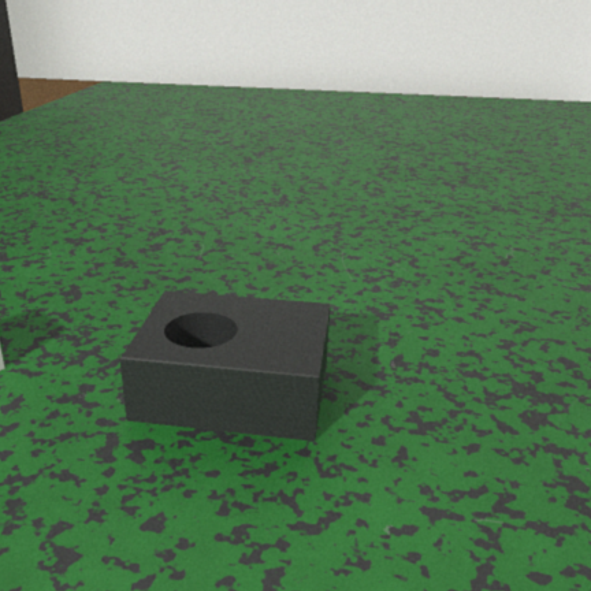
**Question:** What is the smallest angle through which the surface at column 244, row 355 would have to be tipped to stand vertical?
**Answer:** 90 deg.

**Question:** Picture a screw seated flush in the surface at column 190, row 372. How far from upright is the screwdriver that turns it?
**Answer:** 89 deg.

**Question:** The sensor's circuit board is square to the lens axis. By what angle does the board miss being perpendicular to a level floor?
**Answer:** 26 deg.

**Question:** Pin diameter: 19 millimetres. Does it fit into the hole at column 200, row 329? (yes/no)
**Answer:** Yes.

